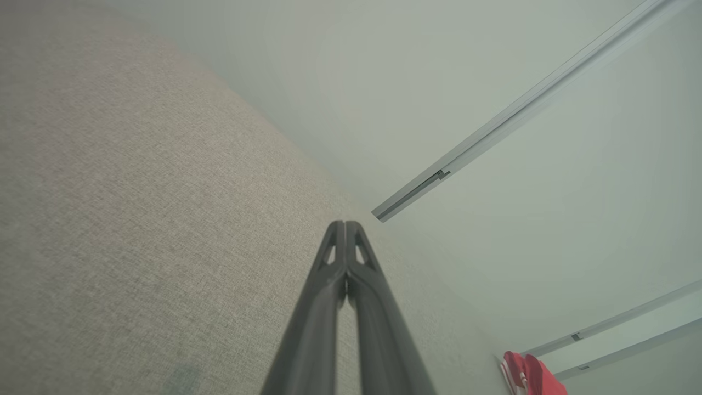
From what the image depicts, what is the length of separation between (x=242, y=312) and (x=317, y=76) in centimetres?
61.6

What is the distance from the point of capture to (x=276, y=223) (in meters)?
0.281

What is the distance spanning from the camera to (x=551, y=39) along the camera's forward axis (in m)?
0.608

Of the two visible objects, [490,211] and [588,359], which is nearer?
[490,211]

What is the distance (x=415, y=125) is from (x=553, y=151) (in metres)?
0.408

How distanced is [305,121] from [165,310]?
631mm

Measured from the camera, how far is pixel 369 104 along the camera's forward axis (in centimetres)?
69.3

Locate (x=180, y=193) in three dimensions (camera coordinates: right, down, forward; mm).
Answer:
(-141, -13, 218)

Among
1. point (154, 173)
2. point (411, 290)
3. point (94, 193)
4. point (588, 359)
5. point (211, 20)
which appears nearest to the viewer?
point (94, 193)

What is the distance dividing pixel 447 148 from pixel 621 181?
0.553 meters

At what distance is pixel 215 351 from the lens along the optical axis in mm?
170

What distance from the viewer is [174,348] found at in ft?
0.511

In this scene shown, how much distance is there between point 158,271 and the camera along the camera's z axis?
172 millimetres

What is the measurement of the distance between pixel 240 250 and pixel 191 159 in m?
0.102

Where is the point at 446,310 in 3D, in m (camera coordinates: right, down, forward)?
(0.176, 0.186, 0.488)

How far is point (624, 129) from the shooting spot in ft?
2.294

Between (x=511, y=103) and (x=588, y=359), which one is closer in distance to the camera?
(x=511, y=103)

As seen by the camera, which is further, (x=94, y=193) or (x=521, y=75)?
(x=521, y=75)

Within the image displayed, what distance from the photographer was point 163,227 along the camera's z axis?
0.626 ft

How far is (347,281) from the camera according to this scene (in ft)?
0.264

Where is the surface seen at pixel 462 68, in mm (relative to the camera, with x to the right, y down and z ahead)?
(272, -346, 646)

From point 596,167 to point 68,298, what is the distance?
1087 mm

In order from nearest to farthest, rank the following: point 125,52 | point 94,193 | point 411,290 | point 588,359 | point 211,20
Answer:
point 94,193, point 125,52, point 411,290, point 211,20, point 588,359
